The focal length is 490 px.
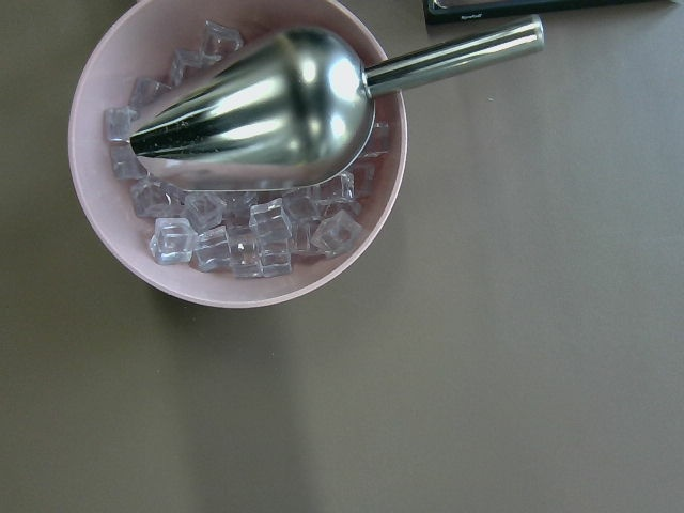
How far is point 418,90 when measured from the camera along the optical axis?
0.384 metres

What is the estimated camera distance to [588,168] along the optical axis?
381mm

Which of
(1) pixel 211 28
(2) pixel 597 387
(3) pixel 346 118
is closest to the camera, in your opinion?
(3) pixel 346 118

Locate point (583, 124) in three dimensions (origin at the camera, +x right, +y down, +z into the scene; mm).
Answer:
(185, -101, 382)

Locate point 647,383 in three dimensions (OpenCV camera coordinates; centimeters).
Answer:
(23.3, 9.8, 37.8)

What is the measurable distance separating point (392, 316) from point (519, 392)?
113 mm

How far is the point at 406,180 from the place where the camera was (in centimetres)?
38.3

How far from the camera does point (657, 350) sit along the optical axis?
0.378 m

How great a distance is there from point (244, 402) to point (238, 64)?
245mm

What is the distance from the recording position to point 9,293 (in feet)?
1.265

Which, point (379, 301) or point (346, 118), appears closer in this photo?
point (346, 118)

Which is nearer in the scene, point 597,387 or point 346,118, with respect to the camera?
point 346,118

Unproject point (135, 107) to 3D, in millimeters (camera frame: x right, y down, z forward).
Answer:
(-134, -95, 318)

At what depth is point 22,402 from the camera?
384 mm

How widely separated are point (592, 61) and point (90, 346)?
449mm

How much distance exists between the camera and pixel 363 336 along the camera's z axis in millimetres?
382

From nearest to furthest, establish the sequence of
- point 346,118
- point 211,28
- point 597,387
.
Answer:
1. point 346,118
2. point 211,28
3. point 597,387

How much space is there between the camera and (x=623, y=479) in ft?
1.236

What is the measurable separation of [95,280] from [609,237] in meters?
0.399

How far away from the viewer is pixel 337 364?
38.1 centimetres

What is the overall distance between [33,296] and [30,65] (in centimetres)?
18.2

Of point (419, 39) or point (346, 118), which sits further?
point (419, 39)

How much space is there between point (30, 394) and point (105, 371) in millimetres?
62
